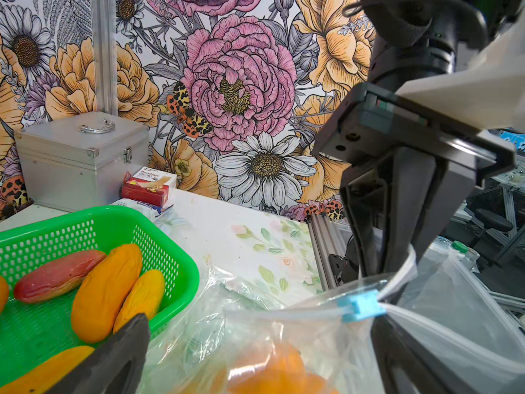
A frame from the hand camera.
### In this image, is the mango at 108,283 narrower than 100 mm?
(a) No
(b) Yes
b

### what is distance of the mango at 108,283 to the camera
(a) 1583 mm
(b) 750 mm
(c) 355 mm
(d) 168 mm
c

